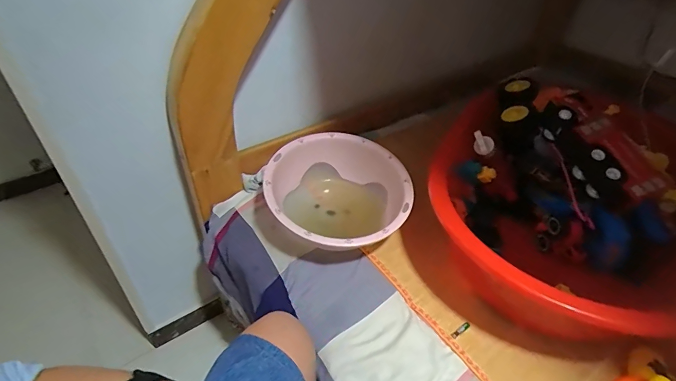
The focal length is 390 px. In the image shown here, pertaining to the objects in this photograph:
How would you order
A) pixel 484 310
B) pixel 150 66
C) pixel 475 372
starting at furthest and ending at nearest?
1. pixel 150 66
2. pixel 484 310
3. pixel 475 372

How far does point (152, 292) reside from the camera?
1207 mm

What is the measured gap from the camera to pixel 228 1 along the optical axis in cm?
63.5

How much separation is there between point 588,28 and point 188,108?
1.291m

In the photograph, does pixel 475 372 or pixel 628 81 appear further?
pixel 628 81

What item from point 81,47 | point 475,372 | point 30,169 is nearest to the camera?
point 81,47

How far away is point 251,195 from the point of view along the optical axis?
91.3 cm

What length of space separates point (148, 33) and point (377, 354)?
679 millimetres

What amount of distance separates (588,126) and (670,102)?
65.5 centimetres

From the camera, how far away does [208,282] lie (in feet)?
3.950

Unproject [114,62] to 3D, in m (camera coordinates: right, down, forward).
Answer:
(-0.403, -0.232, 0.703)

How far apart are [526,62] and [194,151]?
116.1 centimetres

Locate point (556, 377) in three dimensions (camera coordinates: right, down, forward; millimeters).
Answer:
(350, 299, 623)

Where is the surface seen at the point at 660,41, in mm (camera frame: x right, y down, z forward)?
(993, -457, 1197)

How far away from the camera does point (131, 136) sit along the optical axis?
97.8 cm

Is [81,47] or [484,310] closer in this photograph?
[81,47]

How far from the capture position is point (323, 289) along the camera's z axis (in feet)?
2.511

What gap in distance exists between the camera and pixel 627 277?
718 mm

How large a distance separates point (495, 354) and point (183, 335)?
0.990 meters

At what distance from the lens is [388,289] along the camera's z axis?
0.760m

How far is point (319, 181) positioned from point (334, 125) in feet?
0.780

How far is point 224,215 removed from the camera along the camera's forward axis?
917 millimetres

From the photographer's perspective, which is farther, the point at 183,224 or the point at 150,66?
the point at 183,224
